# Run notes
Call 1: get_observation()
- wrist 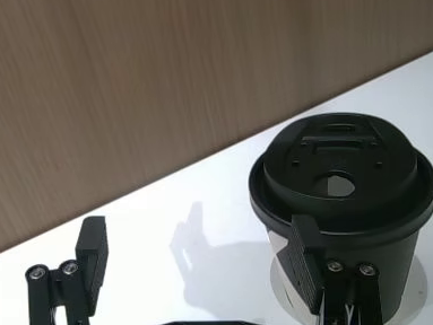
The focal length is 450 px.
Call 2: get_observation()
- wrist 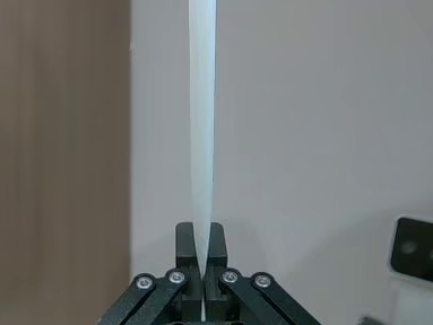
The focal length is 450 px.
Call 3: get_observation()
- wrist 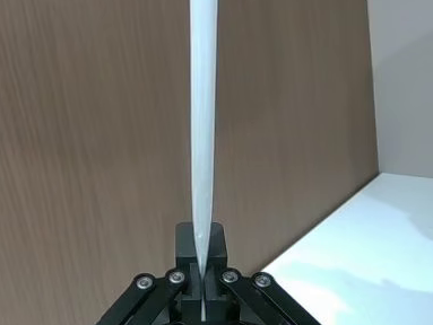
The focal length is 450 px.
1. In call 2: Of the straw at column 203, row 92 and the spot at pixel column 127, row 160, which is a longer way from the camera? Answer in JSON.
{"estimate": "spot at pixel column 127, row 160"}
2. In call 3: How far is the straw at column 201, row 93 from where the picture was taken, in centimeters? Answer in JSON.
{"estimate_cm": 15}
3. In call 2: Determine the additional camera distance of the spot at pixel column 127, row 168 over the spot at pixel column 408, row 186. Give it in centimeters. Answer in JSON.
{"estimate_cm": 24}
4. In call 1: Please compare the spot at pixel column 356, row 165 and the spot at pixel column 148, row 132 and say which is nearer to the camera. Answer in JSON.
{"estimate": "spot at pixel column 356, row 165"}
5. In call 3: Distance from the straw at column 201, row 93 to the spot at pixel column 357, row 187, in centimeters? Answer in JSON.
{"estimate_cm": 65}
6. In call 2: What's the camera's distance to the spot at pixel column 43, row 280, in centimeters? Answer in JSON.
{"estimate_cm": 66}
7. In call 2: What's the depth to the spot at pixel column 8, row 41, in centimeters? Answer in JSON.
{"estimate_cm": 56}
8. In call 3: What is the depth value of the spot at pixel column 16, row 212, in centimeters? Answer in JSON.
{"estimate_cm": 31}
